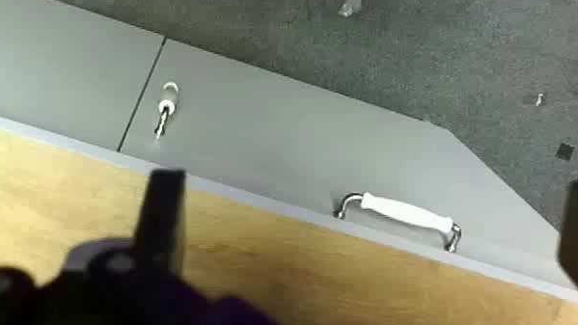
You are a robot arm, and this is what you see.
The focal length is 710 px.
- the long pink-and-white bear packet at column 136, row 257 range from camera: not in frame
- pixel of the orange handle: can't see any orange handle
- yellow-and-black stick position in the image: not in view
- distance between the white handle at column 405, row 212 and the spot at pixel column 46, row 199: 376 mm
